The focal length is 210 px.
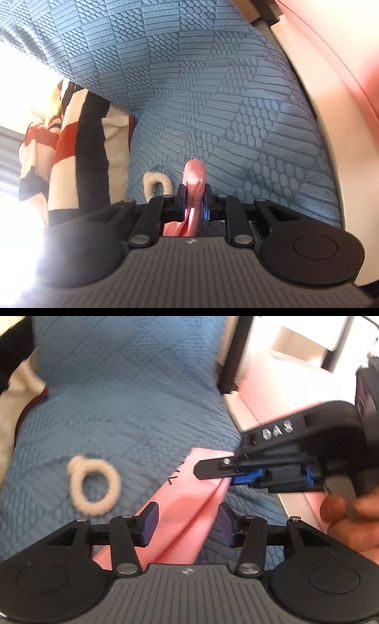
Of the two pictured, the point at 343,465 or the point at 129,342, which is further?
the point at 129,342

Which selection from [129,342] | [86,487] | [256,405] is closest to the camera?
[86,487]

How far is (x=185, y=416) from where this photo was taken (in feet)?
1.074

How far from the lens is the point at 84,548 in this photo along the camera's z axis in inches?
2.89

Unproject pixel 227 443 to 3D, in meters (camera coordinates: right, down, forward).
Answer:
(0.058, -0.040, 0.307)

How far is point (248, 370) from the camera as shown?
442mm

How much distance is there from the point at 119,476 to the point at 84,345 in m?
0.251

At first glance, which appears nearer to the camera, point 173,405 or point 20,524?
point 20,524

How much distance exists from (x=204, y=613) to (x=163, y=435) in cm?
26.7

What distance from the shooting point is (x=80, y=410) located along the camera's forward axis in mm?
286

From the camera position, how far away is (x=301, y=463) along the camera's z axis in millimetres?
110

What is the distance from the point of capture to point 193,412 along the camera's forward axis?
337 millimetres

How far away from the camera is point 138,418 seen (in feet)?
0.992

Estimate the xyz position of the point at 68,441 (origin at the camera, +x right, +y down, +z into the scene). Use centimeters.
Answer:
(-16.8, -4.0, 24.8)

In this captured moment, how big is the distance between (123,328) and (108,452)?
0.707 feet

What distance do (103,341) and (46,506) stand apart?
10.99 inches

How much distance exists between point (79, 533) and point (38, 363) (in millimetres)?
371

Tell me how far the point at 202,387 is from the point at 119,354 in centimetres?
17.3

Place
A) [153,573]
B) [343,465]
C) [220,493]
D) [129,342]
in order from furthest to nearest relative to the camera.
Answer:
1. [129,342]
2. [220,493]
3. [343,465]
4. [153,573]

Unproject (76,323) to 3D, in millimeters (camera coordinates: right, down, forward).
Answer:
(-194, -248, 244)

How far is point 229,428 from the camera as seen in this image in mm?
330

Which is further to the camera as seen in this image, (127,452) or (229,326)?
(229,326)

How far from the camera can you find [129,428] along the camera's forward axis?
0.286m
